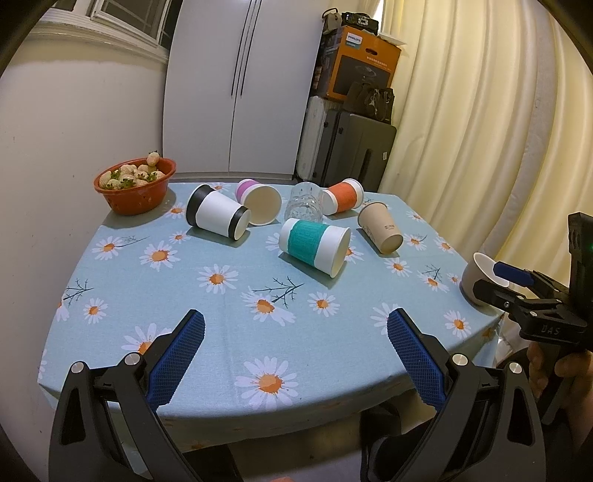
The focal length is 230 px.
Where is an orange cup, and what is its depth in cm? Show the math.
Position in the image: (343, 197)
Opposite edges: (337, 183), (346, 211)
Span in pixels = √((346 − 337)² + (211 − 183)²) = 29 px
True span ≈ 6.4 cm
Distance from the camera = focal length × true span ÷ span in pixels = 230 × 6.4 ÷ 29 = 50.8 cm
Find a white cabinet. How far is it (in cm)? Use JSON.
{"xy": [241, 89], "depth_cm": 123.9}
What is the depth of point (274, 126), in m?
1.480
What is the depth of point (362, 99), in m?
1.080
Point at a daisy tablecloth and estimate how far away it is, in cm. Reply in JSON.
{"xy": [230, 297], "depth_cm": 27.6}
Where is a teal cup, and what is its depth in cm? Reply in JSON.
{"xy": [315, 247], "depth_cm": 31.1}
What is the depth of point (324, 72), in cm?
119.0
